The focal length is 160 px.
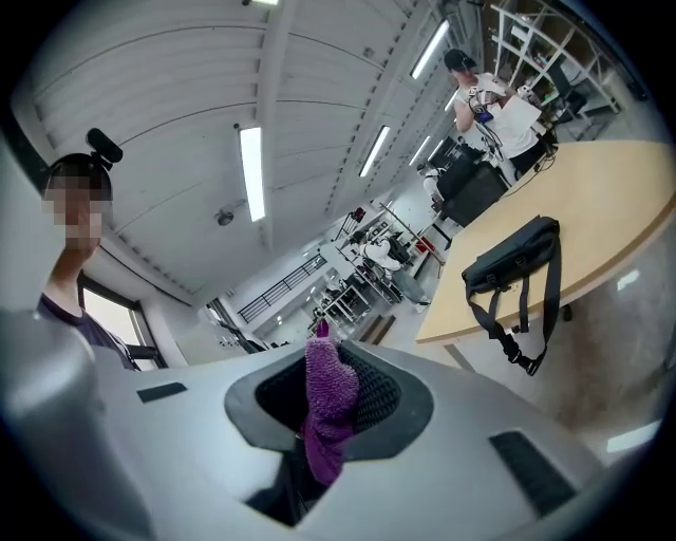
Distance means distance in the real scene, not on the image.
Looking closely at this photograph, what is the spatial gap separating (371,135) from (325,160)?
39.95 inches

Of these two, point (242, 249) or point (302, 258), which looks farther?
point (302, 258)

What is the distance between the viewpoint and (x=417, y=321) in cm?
221.4

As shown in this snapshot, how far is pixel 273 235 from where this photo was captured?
3.110 metres

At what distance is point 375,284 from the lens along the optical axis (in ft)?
12.434

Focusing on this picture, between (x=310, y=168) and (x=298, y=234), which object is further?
(x=298, y=234)

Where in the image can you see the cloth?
(327, 406)

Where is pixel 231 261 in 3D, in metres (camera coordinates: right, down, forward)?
(-1.956, -0.084, 2.755)

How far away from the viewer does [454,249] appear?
885 millimetres

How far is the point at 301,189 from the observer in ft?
9.005

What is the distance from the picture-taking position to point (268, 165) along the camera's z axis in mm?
1637

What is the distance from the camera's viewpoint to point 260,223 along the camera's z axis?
262.9 centimetres

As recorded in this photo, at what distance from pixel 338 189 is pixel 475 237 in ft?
10.808

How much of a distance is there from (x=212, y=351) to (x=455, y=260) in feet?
7.222

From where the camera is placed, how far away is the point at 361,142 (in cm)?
250.7

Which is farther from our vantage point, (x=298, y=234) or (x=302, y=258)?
(x=302, y=258)

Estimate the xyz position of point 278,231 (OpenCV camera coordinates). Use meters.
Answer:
(-1.175, -0.717, 3.224)

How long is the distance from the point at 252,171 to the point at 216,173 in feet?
1.677
